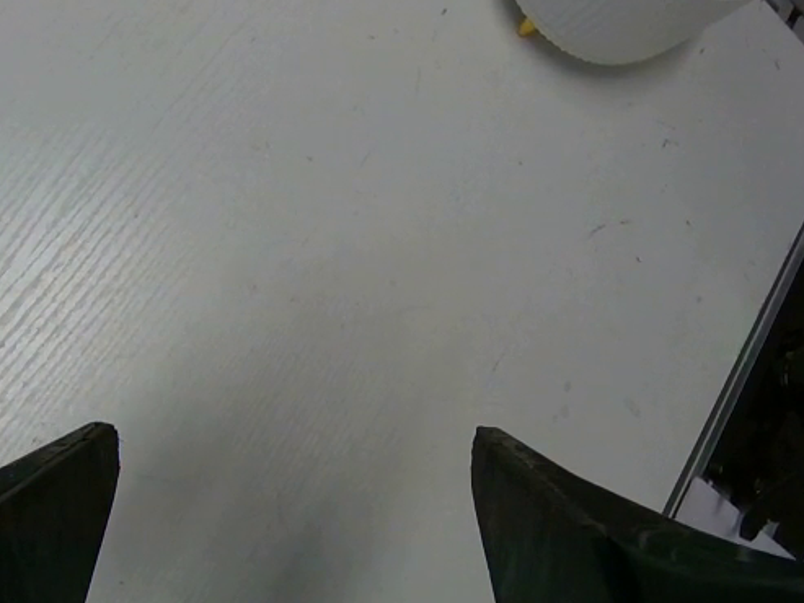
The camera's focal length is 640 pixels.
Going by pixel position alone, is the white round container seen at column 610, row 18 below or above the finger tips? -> Above.
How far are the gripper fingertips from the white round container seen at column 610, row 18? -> 32.6 centimetres.
